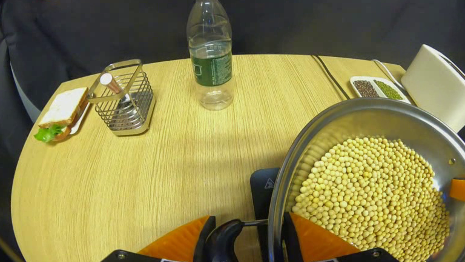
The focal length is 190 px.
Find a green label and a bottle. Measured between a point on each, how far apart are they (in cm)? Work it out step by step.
Green label: at (211, 68), depth ≈ 25.9 cm
Bottle: at (209, 29), depth ≈ 21.2 cm
Offset in the image plane ≈ 4.6 cm
Depth offset = 25.9 - 21.2 = 4.7 cm
Straight-line distance = √(offset in the image plane² + depth offset²) = √(4.6² + 4.7²) = 6.6 cm
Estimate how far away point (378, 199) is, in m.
0.167
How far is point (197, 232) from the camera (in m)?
0.111
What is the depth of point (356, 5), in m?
0.345
